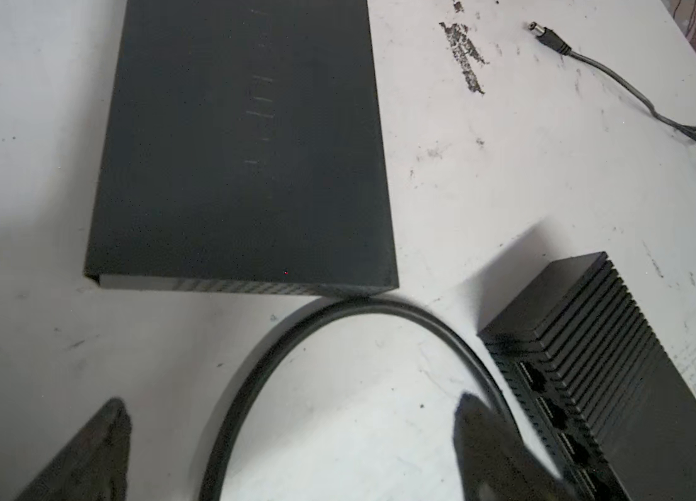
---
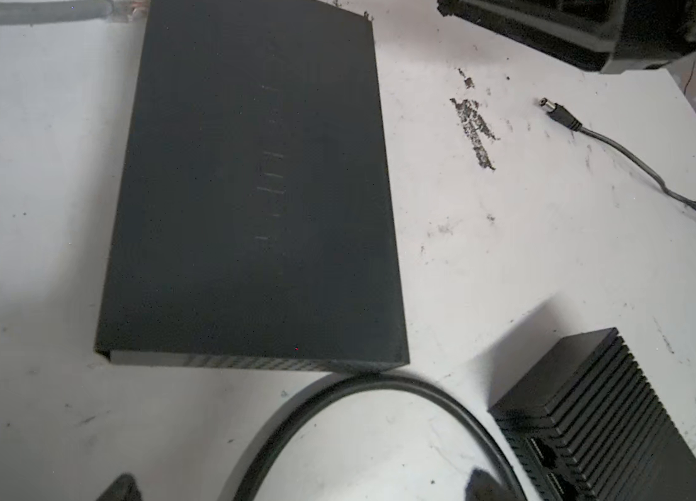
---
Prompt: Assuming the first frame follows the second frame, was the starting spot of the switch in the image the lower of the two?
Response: Yes.

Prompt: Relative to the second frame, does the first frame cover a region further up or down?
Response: Down.

